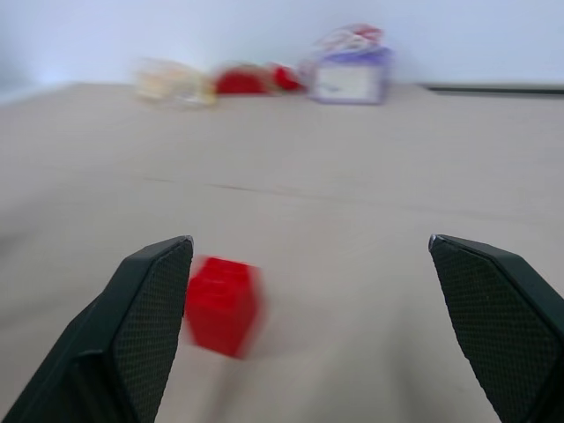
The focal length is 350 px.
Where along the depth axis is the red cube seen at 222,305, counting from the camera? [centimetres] 15.6 centimetres
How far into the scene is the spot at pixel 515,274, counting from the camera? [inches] 2.7 inches
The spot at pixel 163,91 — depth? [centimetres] 58.2 centimetres
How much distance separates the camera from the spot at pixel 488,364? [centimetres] 7.4 centimetres
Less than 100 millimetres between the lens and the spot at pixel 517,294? Yes
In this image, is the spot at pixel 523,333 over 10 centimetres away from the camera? No
